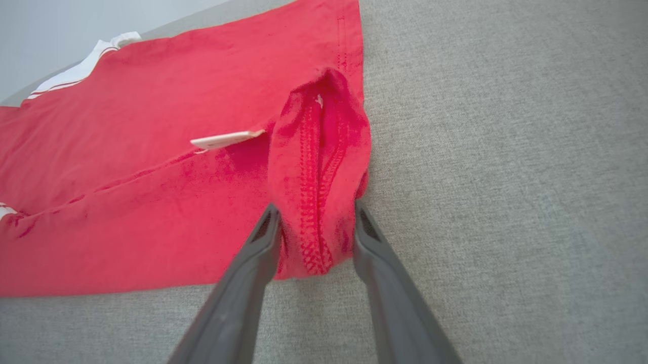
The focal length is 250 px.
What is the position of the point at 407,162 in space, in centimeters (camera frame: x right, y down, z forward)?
(4.6, -2.1, 13.6)

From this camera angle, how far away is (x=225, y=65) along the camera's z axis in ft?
0.70

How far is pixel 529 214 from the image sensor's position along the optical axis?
4.45 inches

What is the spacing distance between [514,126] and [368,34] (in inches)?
4.99

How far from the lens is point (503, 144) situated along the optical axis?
0.13 m

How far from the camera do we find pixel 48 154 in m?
0.23

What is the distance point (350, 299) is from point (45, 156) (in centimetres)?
31.1

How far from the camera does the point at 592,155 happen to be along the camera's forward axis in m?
0.12

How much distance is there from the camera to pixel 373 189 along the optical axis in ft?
0.44

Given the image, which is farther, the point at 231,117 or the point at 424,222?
the point at 231,117

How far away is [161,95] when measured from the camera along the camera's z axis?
0.705 feet

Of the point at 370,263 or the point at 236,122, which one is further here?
the point at 236,122

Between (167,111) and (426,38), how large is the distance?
8.15 inches

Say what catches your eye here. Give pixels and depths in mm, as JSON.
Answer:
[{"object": "white label", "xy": [226, 140], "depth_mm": 144}, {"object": "shirt", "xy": [151, 127], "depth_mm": 198}]

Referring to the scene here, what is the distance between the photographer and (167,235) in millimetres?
158

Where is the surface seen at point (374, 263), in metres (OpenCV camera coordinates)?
(0.016, 0.020, 0.078)

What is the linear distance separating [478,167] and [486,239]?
3.8 centimetres

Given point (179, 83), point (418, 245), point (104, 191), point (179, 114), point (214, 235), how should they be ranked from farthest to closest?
point (179, 83), point (179, 114), point (104, 191), point (214, 235), point (418, 245)
